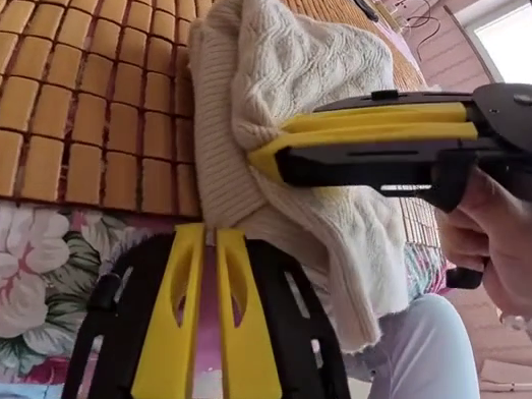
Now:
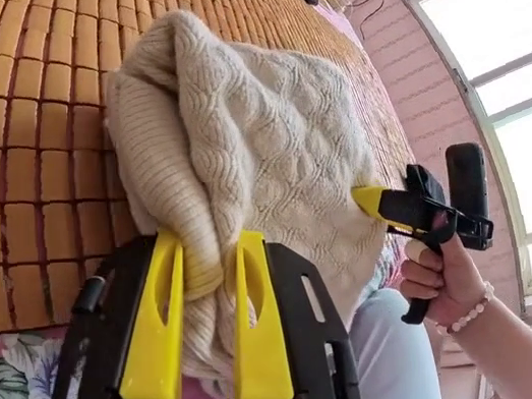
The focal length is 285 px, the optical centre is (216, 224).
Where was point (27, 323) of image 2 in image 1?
[115, 203]
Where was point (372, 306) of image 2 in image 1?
[418, 306]
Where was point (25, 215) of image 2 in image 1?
[129, 115]
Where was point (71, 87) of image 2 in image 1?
[175, 31]
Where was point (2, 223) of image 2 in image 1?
[106, 116]
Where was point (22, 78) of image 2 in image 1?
[134, 15]
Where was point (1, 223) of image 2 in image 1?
[105, 115]
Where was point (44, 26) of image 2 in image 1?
out of view
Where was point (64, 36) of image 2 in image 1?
out of view
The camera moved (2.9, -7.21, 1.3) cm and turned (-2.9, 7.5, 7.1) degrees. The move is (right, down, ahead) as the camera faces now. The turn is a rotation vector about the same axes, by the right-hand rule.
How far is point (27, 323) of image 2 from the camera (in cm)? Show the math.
In image 1: (115, 203)
Lens distortion: too large to triangulate
Estimated depth ≈ 14.7 cm
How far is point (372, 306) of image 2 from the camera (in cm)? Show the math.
In image 1: (418, 306)
Lens distortion: too large to triangulate
Estimated depth ≈ 46.9 cm
